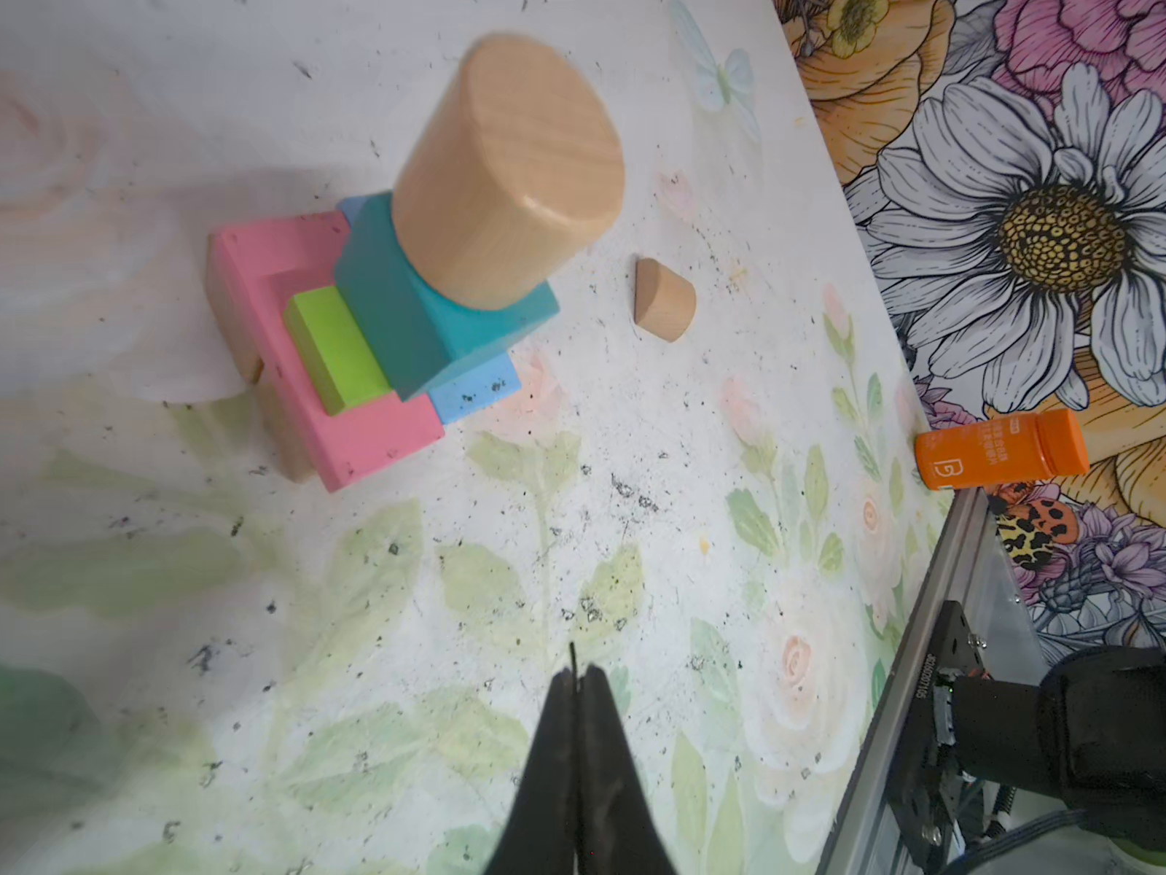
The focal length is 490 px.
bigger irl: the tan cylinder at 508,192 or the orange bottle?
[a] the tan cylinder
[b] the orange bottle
b
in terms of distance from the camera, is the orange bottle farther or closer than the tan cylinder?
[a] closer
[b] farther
b
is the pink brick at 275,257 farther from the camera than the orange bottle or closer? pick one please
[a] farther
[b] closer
b
